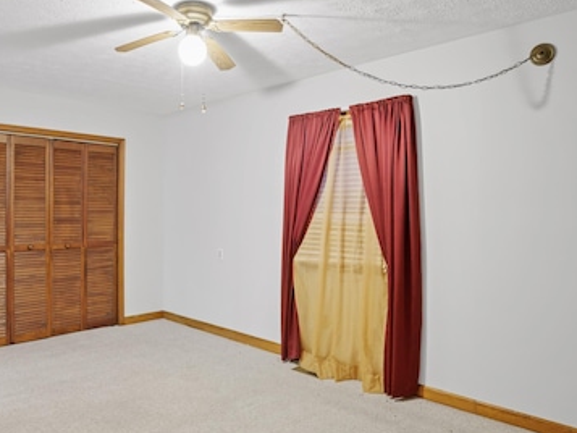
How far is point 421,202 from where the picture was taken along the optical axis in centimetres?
358

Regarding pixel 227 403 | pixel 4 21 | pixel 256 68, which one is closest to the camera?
pixel 4 21

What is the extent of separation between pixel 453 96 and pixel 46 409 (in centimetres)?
340

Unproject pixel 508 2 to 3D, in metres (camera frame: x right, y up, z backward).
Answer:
(1.19, 1.17, -2.85)

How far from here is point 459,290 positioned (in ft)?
11.2

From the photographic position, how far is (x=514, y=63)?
3.21m

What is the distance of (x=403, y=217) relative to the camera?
3.54 meters

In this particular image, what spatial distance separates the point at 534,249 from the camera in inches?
124

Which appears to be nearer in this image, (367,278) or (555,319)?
(555,319)

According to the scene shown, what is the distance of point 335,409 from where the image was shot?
3.31 meters

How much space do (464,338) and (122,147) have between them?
393 cm

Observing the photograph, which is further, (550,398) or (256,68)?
(256,68)

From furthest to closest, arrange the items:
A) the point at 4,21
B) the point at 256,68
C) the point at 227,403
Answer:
the point at 256,68 → the point at 227,403 → the point at 4,21

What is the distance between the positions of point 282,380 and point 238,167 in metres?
2.10

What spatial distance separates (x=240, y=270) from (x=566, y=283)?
2.78 metres

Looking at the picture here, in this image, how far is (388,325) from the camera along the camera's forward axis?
3.58 meters

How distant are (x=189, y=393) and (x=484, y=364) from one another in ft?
6.49

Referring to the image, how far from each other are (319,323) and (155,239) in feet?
8.36

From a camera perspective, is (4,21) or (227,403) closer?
(4,21)

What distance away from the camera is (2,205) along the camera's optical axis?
4415mm

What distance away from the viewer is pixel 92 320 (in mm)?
5139

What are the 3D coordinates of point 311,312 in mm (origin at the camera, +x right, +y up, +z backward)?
(174, -811, -4187)

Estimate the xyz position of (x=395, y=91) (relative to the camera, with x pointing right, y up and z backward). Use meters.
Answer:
(0.77, 0.92, -3.72)
